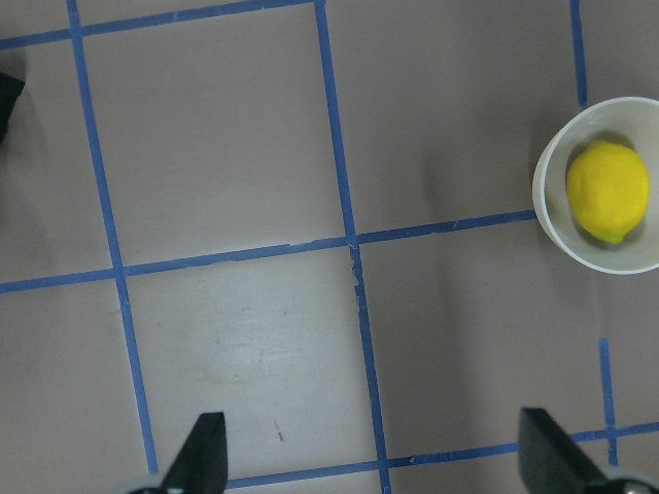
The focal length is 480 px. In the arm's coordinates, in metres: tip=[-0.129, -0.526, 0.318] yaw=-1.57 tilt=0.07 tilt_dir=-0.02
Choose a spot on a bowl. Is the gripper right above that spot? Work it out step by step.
Bowl: pixel (623, 120)
Where the gripper would land: (346, 290)
Error right in the picture ≈ 0.251 m
Error up in the picture ≈ 0.156 m
Picture right, in the arm's axes = (cos(yaw), sin(yaw)) = (cos(-1.57), sin(-1.57)) = (0.001, -1.000)
Picture up, in the arm's axes = (-sin(yaw), cos(yaw)) = (1.000, 0.001)
Move = error right * picture right + error up * picture up = 0.251 * (0.001, -1.000) + 0.156 * (1.000, 0.001) = (0.156, -0.251) m
Goal = tip + move = (-0.129, -0.526) + (0.156, -0.251) = (0.027, -0.777) m
Length of the move = sqrt(0.156^2 + (-0.251)^2) = 0.296 m
Lined up (within 0.02 m)? 0.296 >= 0.02, so no
